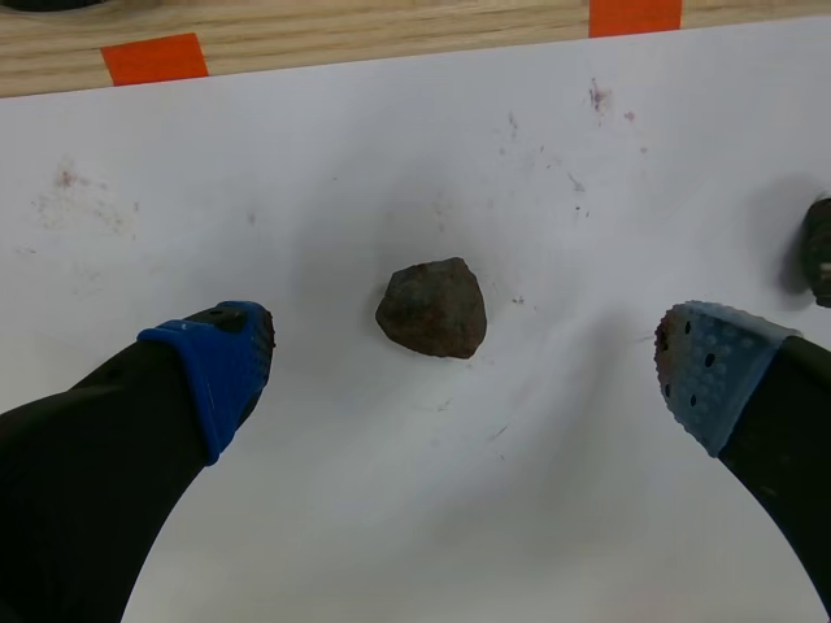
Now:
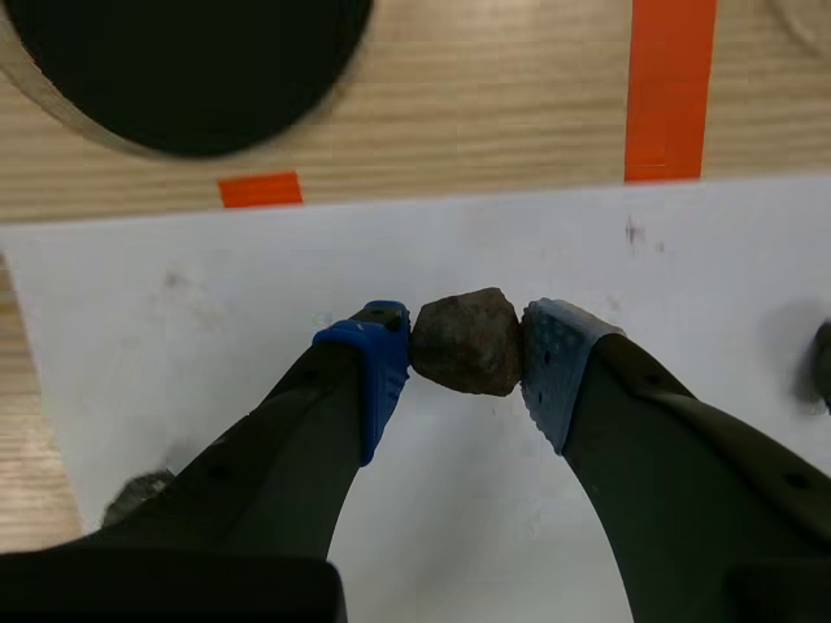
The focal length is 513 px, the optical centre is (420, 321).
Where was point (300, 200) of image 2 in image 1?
[204, 72]
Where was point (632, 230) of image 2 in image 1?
[598, 95]
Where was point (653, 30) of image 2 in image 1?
out of view
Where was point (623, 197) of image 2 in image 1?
[588, 53]
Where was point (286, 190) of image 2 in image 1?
[186, 59]
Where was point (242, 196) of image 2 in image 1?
[133, 69]
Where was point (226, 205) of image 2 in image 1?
[115, 81]
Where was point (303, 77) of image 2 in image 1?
out of view
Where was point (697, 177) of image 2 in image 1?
[677, 25]
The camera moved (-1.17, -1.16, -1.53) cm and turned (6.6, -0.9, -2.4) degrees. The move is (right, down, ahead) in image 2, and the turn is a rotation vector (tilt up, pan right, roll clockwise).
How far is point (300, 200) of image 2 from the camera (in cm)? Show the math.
Match in image 1: (204, 72)
Lens distortion: small
Without the rotation = (204, 72) rotated by (-6.6, 0.9, 2.4) degrees = (232, 135)
Disparity in x = 232 - 300 = -68 px
Pixels from centre = 232 - 420 = -188 px
Depth = (focal length × move right - pixels from centre × move ahead) / disparity = (513 × (-1.17) - (-188) × (-1.53)) / (-68) = (-600.21 - 287.64) / (-68) = -887.85 / (-68) = 13.1 cm
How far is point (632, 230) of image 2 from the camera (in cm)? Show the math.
Match in image 1: (598, 95)
Lens distortion: small
Without the rotation = (598, 95) rotated by (-6.6, 0.9, 2.4) degrees = (607, 169)
Disparity in y = 169 - 230 = -61 px
Pixels from centre = 169 - 321 = -152 px
Depth = (focal length × move down - pixels from centre × move ahead) / disparity = (513 × (-1.16) - (-152) × (-1.53)) / (-61) = (-595.08 - 232.56) / (-61) = -827.64 / (-61) = 13.6 cm
